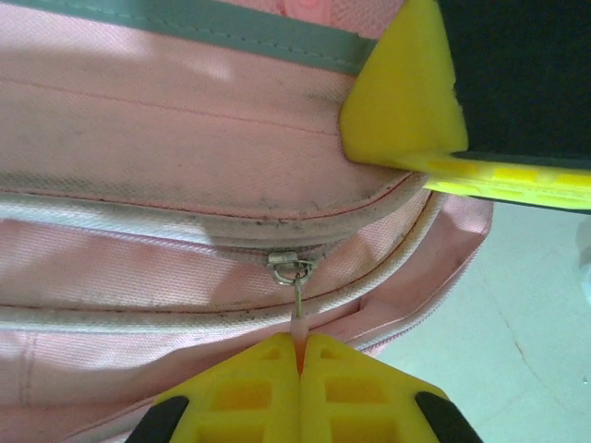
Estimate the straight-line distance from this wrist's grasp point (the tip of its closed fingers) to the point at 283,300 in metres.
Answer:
0.027

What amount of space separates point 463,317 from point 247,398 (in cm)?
20.0

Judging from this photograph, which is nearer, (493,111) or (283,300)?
(493,111)

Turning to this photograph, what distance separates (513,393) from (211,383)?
24.6 centimetres

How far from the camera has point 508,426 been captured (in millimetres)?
233

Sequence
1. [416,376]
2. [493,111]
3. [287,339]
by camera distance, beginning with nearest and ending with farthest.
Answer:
[493,111], [287,339], [416,376]

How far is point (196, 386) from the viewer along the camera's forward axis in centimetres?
6.8

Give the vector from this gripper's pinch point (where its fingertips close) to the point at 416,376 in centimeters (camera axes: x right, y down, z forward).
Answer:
(7.2, 6.0, 12.6)

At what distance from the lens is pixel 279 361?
3.05 inches

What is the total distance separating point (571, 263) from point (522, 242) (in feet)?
0.152

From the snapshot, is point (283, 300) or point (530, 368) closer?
point (283, 300)

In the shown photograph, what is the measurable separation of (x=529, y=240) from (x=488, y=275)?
44 mm

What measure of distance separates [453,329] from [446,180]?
0.546 feet

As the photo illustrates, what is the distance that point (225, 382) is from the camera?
0.070 meters

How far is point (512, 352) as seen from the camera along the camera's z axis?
0.240 m

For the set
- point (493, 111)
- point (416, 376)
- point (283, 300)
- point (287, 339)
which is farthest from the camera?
point (416, 376)

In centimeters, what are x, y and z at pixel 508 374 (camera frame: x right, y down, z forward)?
(14.0, 10.1, 23.7)

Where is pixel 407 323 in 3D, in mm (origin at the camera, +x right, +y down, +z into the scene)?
(43, 40, 140)

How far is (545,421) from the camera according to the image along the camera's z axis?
241 mm

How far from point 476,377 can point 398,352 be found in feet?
0.193

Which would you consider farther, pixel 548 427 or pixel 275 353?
pixel 548 427

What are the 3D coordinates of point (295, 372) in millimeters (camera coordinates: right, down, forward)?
(0, 30, 72)

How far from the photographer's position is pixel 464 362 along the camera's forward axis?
9.02 inches

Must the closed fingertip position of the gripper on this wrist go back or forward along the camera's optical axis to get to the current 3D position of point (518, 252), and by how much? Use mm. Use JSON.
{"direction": "forward", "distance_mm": 157}

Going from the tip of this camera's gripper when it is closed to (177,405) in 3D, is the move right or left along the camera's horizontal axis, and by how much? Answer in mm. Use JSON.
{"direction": "left", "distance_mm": 22}

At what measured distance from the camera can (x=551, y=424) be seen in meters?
0.242

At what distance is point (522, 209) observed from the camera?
25.5 cm
